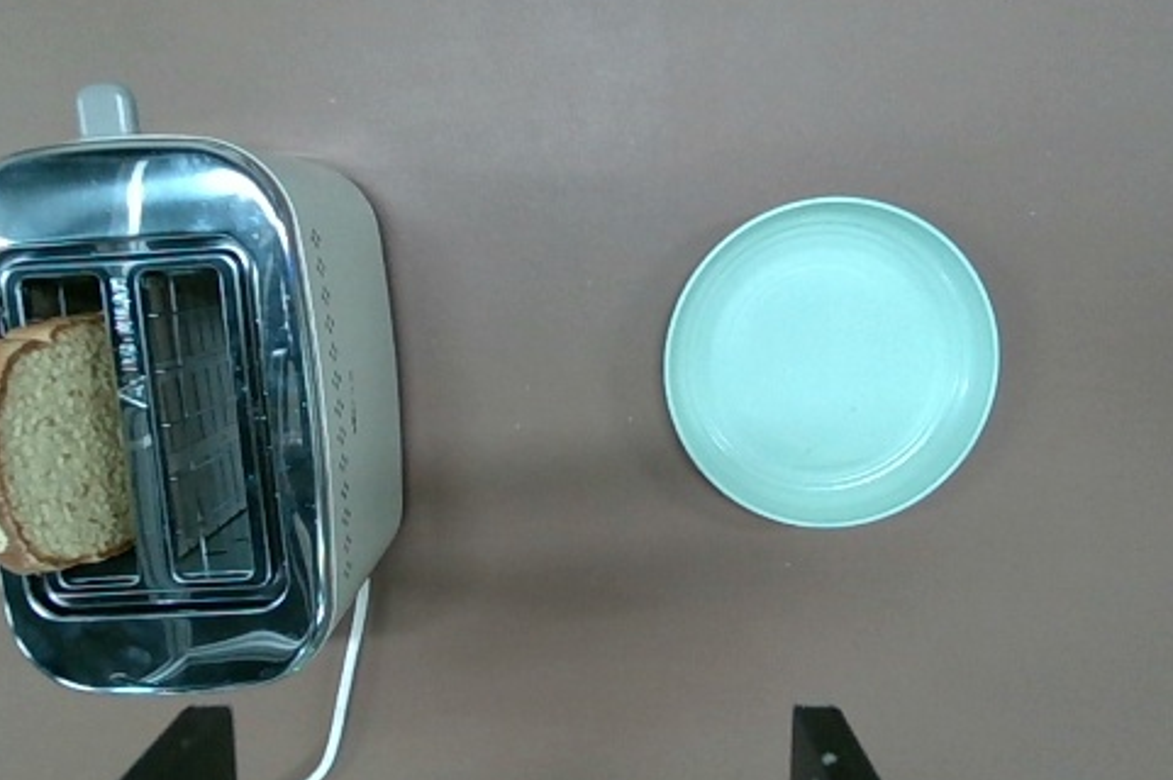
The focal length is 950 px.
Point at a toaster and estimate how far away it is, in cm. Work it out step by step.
Location: (230, 266)
Opposite edges: (153, 136), (218, 687)
Size in pixels = √((218 − 153)² + (687 − 136)²) = 555 px
Physical size ≈ 24.6 cm
Distance = focal length × physical size ÷ size in pixels = 950 × 24.6 ÷ 555 = 42.1 cm
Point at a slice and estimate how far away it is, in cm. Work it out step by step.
Location: (40, 444)
Opposite edges: (23, 327), (57, 569)
Size in pixels = √((57 − 23)² + (569 − 327)²) = 244 px
Physical size ≈ 10.2 cm
Distance = focal length × physical size ÷ size in pixels = 950 × 10.2 ÷ 244 = 39.7 cm
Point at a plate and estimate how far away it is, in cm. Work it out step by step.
Location: (830, 344)
Opposite edges: (664, 361), (998, 361)
Size in pixels = 998 − 664 = 334 px
Physical size ≈ 20.0 cm
Distance = focal length × physical size ÷ size in pixels = 950 × 20.0 ÷ 334 = 56.9 cm
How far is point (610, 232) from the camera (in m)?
0.576
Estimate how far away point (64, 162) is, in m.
0.395
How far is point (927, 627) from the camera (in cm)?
60.8
